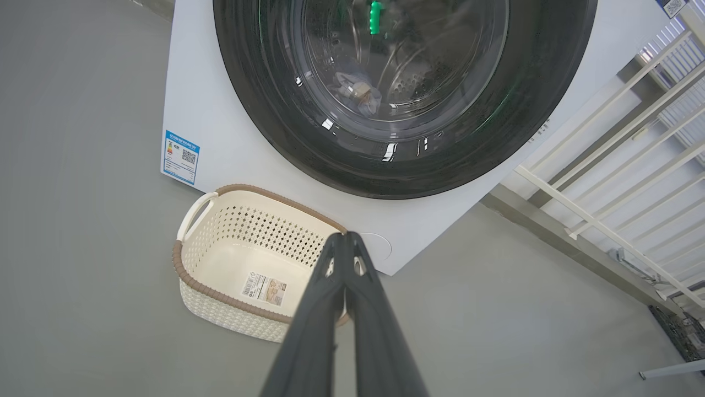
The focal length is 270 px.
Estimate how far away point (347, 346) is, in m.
0.47
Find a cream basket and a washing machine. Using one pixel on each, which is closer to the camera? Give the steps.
Cream basket: at (248, 248), depth ≈ 54.2 cm
Washing machine: at (422, 78), depth ≈ 40.9 cm
Comparison: 40.9 < 54.2
Answer: washing machine
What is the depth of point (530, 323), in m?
0.85
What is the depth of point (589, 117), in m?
1.16
